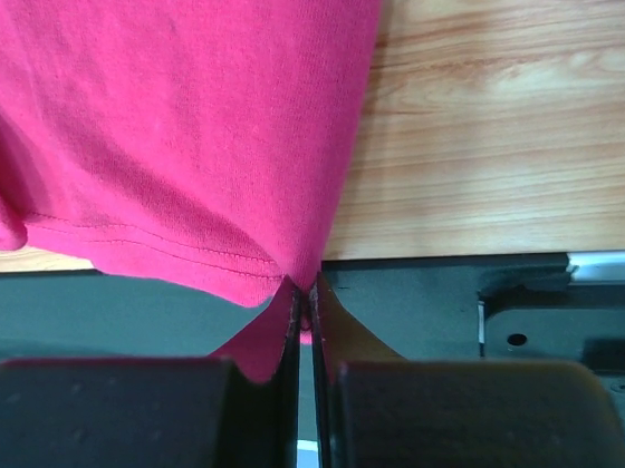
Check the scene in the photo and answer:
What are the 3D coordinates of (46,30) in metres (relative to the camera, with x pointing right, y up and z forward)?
(-0.075, 0.057, 0.119)

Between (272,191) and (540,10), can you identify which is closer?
(540,10)

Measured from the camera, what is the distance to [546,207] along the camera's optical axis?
0.396ft

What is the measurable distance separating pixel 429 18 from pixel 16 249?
0.18 metres

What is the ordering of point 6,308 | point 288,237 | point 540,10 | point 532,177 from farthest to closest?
point 6,308 → point 288,237 → point 532,177 → point 540,10

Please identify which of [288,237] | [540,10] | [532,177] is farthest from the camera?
[288,237]

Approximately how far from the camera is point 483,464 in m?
0.03

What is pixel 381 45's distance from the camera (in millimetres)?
104

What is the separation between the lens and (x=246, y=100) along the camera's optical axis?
0.12 metres

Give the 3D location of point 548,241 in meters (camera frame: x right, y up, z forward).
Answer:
(0.070, -0.002, 0.127)

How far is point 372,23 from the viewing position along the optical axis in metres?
0.10

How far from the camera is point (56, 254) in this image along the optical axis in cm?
18.6

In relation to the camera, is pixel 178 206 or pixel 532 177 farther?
pixel 178 206

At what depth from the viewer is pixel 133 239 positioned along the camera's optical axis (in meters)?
0.16

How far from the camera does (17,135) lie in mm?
146

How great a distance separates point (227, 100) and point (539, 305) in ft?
0.37

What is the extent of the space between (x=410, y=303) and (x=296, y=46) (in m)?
0.09

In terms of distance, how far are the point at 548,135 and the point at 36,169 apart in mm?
166

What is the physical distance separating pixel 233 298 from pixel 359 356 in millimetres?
88

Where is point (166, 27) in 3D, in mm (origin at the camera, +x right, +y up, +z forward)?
(-38, 54, 111)

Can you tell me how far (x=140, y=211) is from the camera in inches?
5.74

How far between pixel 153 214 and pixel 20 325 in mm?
144

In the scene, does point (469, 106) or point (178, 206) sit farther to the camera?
point (178, 206)
